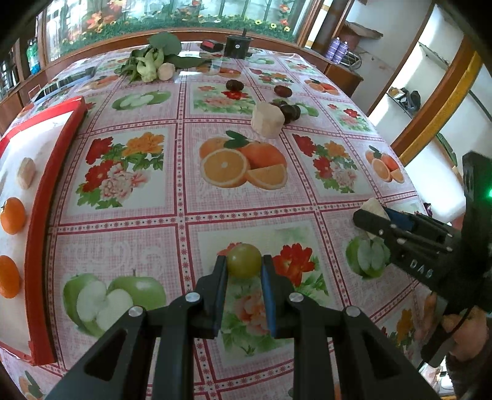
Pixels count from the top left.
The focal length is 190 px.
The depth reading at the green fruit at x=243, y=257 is 4 in.
